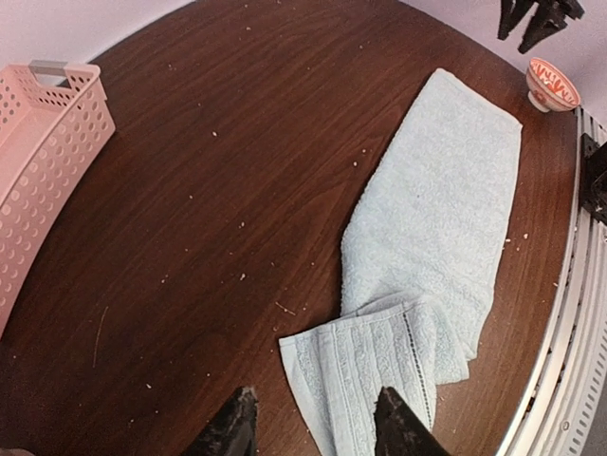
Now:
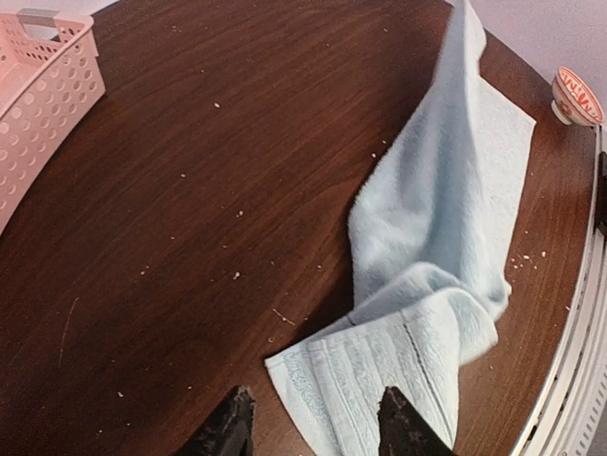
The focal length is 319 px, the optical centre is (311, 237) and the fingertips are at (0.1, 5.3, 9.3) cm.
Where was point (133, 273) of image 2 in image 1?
[154, 282]
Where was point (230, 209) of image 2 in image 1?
[234, 221]
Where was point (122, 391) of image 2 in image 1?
[150, 383]
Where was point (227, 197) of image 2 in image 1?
[230, 211]
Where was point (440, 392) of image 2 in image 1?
[426, 376]
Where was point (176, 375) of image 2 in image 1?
[196, 365]
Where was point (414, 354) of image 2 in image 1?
[408, 339]
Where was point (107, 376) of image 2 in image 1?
[137, 371]
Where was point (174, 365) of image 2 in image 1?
[193, 356]
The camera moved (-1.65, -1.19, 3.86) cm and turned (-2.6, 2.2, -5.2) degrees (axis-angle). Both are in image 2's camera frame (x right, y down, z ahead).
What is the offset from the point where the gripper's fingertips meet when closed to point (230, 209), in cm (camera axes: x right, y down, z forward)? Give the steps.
Match in image 1: (234, 221)
Lens distortion: small
With the camera's turn undone = (234, 221) rotated by (2.6, -2.2, 5.2) degrees = (223, 199)
Disparity in y = 199 - 209 = -10 px
Pixels from centre = 199 - 237 = -38 px
Depth = (focal length × move down - pixels from centre × move ahead) / disparity = (319 × (-1.19) - (-38) × 3.86) / (-10) = (-379.61 - (-146.68)) / (-10) = -232.93 / (-10) = 23.3 cm
Right of the camera = (x - centre x) × depth / focal length = (230 - 311) × 23.3 / 319 = -5.9 cm
Down from the camera = (y - centre y) × depth / focal length = (209 - 237) × 23.3 / 319 = -2.0 cm
From the fingertips = (right, down, depth) - fingertips = (-5.9, -2.0, 23.3) - (0.1, 5.3, 9.3) = (-6.0, -7.3, 14.0) cm
Between the fingers? no
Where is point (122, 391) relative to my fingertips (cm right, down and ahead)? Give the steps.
Match in image 1: (150, 383)
Lens distortion: too large to triangulate
Depth ≈ 17.6 cm
Right of the camera ≈ -13.0 cm
Down from the camera ≈ 10.6 cm
From the fingertips = (right, down, depth) - fingertips = (-13.0, 10.6, 17.6) - (0.1, 5.3, 9.3) = (-13.1, 5.3, 8.3) cm
Between the fingers? no
